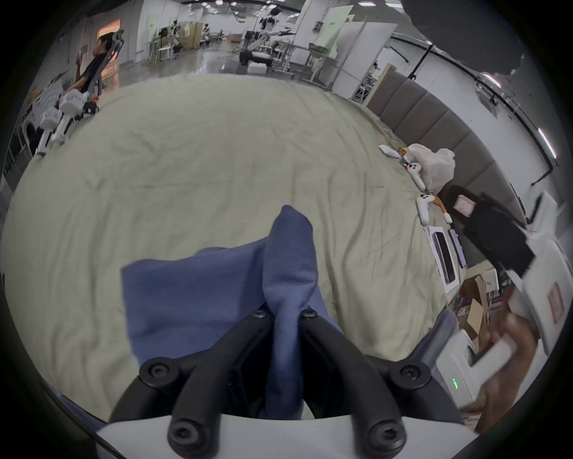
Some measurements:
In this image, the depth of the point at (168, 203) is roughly 7.6in.
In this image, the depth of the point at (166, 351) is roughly 4.2in.
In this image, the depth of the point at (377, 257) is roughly 10.6in.
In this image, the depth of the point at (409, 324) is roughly 8.9in.
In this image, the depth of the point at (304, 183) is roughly 11.4in.
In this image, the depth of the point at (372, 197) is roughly 13.6in.
